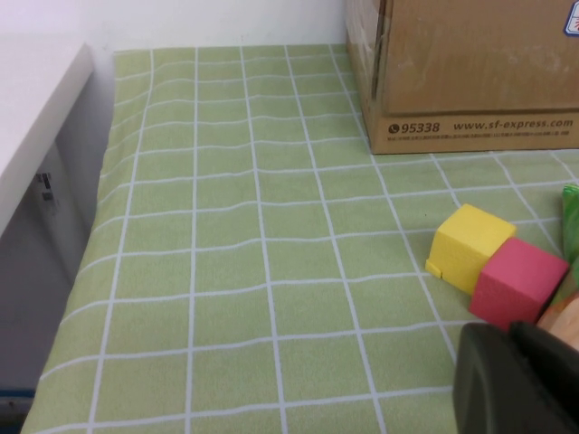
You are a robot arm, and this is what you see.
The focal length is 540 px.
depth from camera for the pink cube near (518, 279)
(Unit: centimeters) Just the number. 30.6
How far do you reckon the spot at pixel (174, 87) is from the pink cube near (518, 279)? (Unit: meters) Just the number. 0.393
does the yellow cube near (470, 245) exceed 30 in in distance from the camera no
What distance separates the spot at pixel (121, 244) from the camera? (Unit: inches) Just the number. 15.2
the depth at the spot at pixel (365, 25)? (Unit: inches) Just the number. 17.8
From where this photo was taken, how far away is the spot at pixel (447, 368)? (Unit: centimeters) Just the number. 30.7
